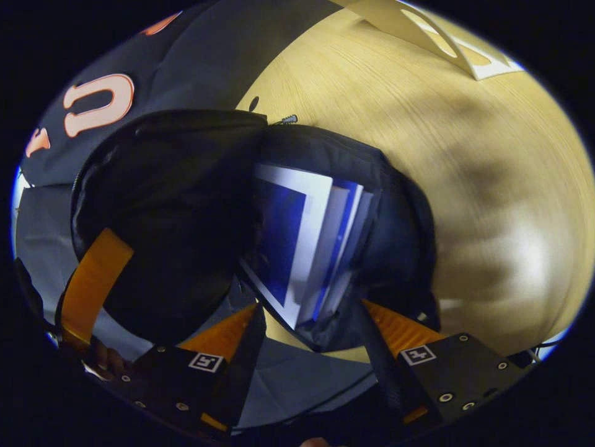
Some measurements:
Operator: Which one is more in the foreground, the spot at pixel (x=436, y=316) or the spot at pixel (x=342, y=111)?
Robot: spot at pixel (x=436, y=316)
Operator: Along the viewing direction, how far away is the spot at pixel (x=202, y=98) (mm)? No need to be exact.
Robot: 430
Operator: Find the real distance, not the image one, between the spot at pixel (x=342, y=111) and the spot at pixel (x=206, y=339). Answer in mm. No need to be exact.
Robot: 284
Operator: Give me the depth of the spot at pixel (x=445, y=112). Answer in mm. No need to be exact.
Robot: 110
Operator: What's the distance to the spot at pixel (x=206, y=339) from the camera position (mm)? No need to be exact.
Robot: 86
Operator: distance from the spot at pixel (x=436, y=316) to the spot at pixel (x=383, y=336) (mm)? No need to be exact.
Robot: 94
